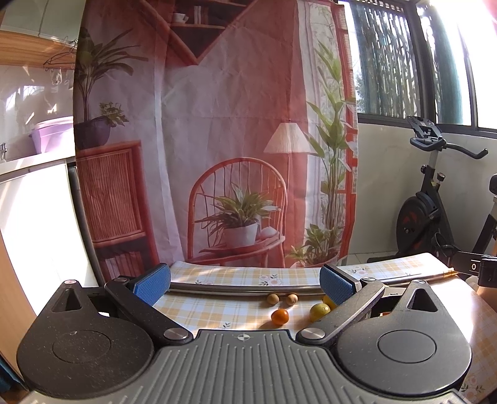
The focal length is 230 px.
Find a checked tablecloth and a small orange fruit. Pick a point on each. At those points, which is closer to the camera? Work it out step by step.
Checked tablecloth: pixel (217, 307), depth ≈ 52.4 cm
Small orange fruit: pixel (279, 316), depth ≈ 44.8 cm
Depths: 44.8 < 52.4
Closer: small orange fruit
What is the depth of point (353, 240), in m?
1.566
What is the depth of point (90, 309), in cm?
6.4
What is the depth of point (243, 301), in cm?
54.5
